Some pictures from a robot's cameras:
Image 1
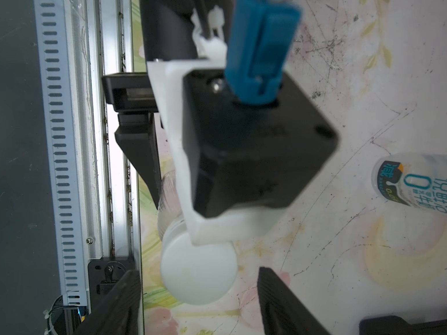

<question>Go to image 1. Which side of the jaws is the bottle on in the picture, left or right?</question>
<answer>right</answer>
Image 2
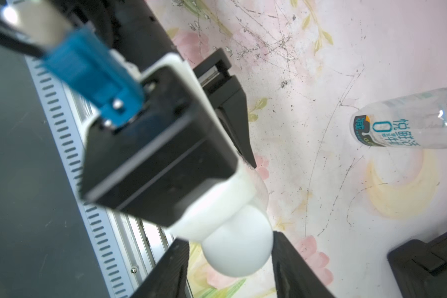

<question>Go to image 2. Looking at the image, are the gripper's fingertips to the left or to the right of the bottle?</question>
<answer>left</answer>
